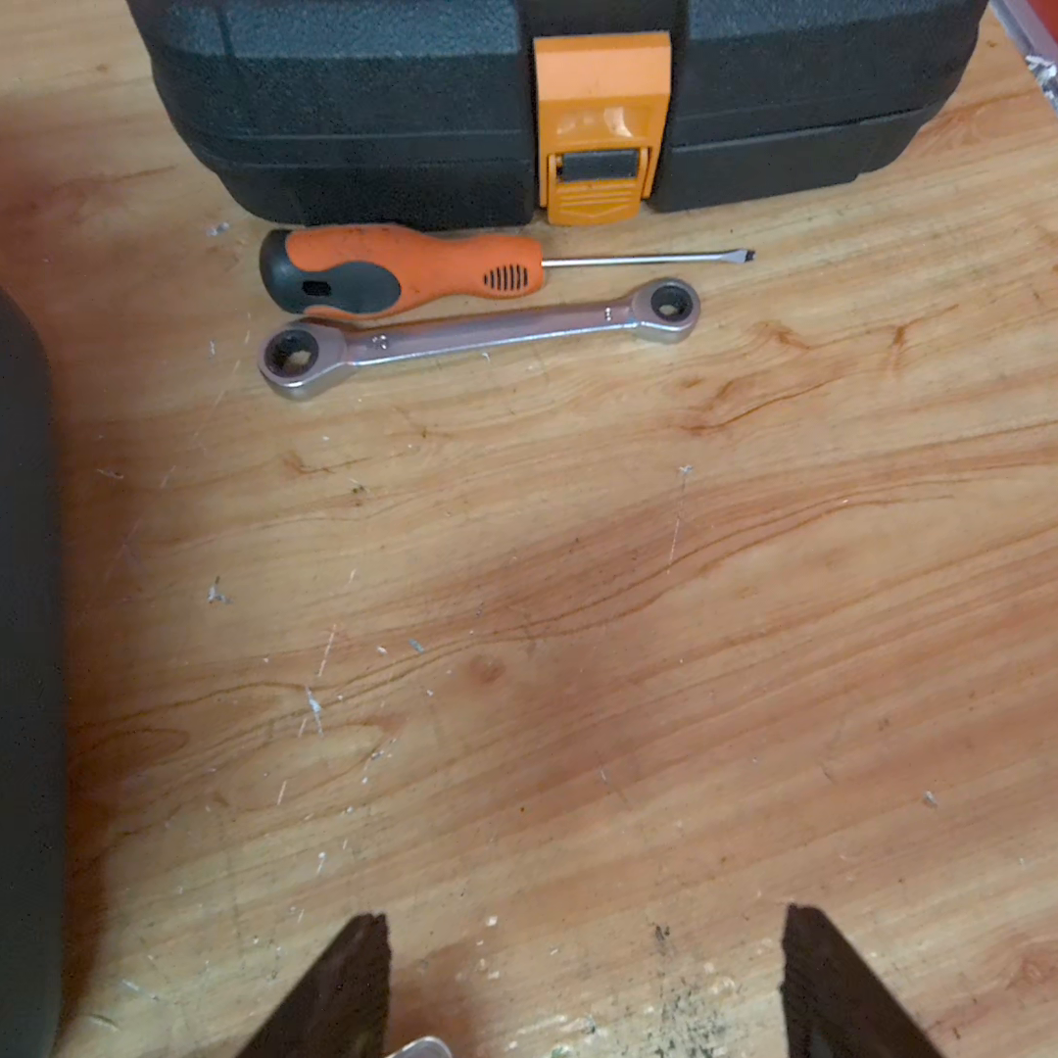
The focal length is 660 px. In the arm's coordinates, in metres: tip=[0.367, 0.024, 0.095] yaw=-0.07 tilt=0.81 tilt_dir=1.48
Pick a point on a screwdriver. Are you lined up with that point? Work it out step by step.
Screwdriver: pixel (401, 281)
Spot straight below the gripper: (588, 896)
Gap right in the picture ≈ -0.057 m
Gap up in the picture ≈ 0.161 m
Picture right, in the arm's axes = (cos(yaw), sin(yaw)) = (cos(-0.07), sin(-0.07)) = (0.998, -0.070)
Picture up, in the arm's axes = (-sin(yaw), cos(yaw)) = (0.070, 0.998)
Move = gap right * picture right + gap up * picture up = -0.057 * (0.998, -0.070) + 0.161 * (0.070, 0.998) = (-0.046, 0.165) m
New position = tip + move = (0.367, 0.024) + (-0.046, 0.165) = (0.321, 0.189) m
Distance to move = sqrt((-0.046)^2 + 0.165^2) = 0.171 m
Lined up (within 0.02 m)? 0.171 >= 0.02, so no
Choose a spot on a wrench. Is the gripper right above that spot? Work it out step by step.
Wrench: pixel (474, 335)
Spot straight below the gripper: (588, 896)
Gap right in the picture ≈ -0.037 m
Gap up in the picture ≈ 0.154 m
Picture right, in the arm's axes = (cos(yaw), sin(yaw)) = (cos(-0.07), sin(-0.07)) = (0.998, -0.070)
Picture up, in the arm's axes = (-sin(yaw), cos(yaw)) = (0.070, 0.998)
Move = gap right * picture right + gap up * picture up = -0.037 * (0.998, -0.070) + 0.154 * (0.070, 0.998) = (-0.026, 0.156) m
New position = tip + move = (0.367, 0.024) + (-0.026, 0.156) = (0.341, 0.180) m
Distance to move = sqrt((-0.026)^2 + 0.156^2) = 0.158 m
Lined up (within 0.02 m)? 0.158 >= 0.02, so no
